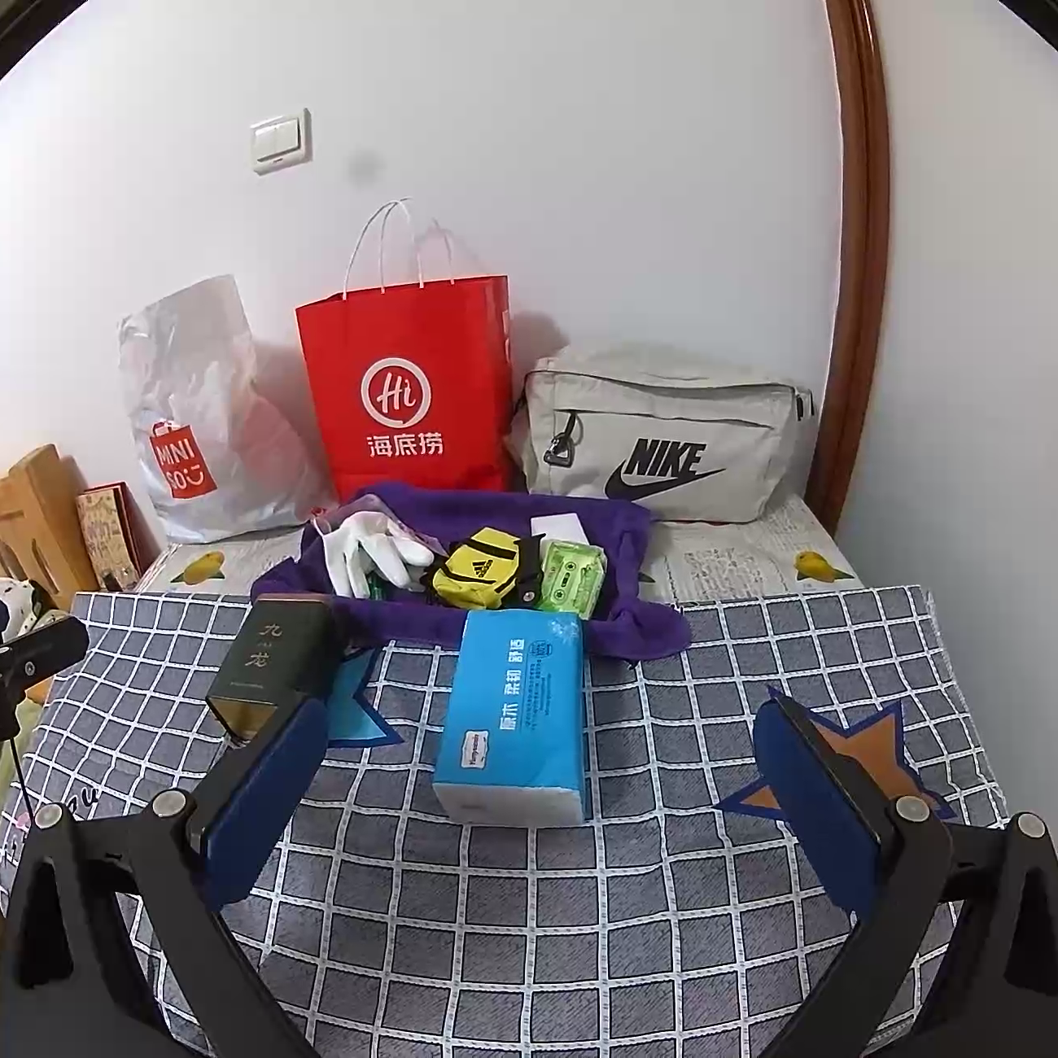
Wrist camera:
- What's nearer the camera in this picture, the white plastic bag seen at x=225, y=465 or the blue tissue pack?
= blue tissue pack
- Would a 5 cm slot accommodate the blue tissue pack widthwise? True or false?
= False.
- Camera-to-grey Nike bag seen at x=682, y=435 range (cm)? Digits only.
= 54.4
